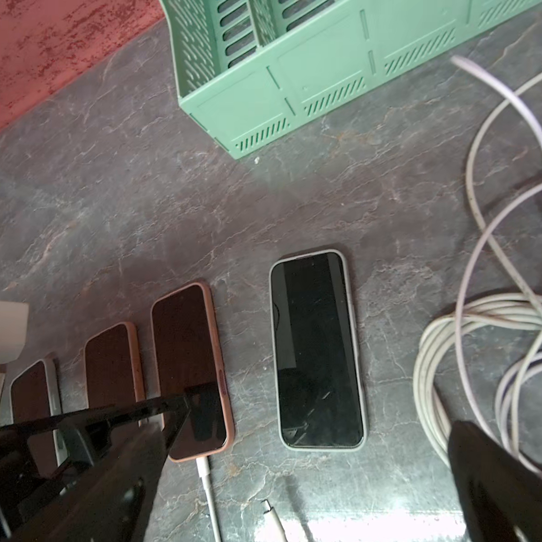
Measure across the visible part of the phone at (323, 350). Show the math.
Physical size ≈ 7.5 cm
Opposite edges: (273, 355), (357, 348)
Size in the image = √((357 − 273)² + (355 − 348)²) = 84 px
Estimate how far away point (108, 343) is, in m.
0.351
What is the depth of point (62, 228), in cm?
44.4
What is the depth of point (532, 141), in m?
0.236
